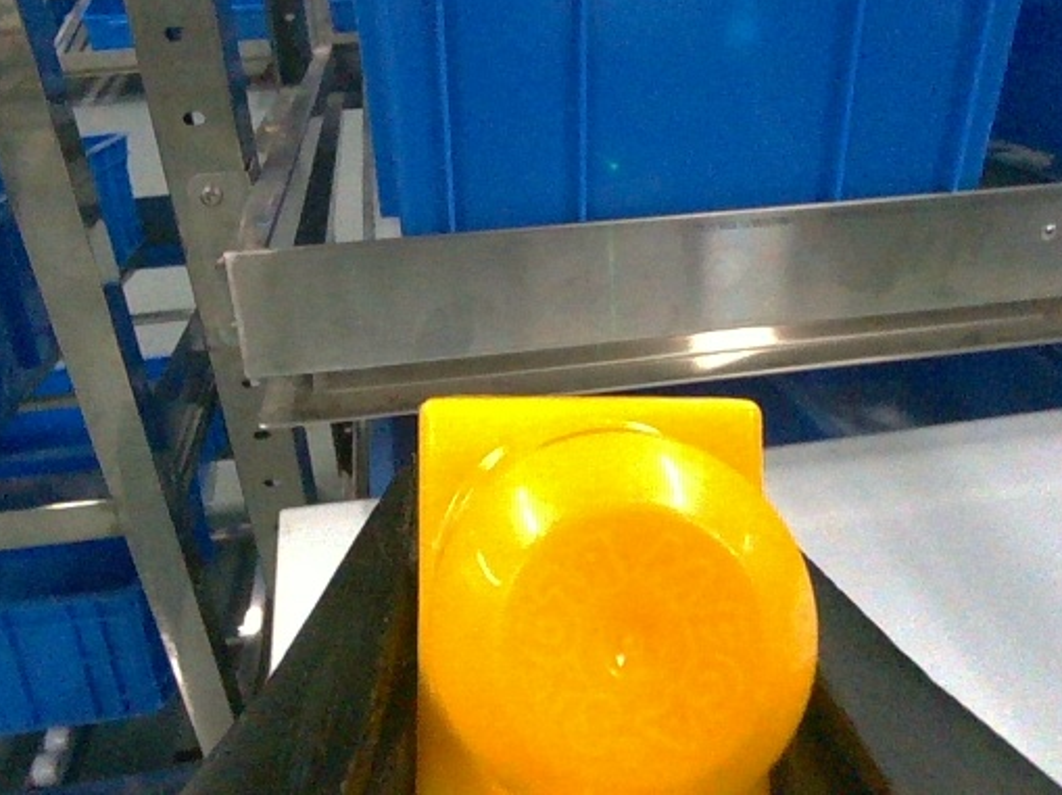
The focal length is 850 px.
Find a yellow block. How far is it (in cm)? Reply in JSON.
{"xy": [620, 622], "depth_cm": 6.1}
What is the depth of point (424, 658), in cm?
6.9
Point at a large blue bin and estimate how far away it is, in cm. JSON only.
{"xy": [714, 42], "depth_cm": 39.0}
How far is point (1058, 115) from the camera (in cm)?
49.9
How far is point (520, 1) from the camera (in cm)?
37.1
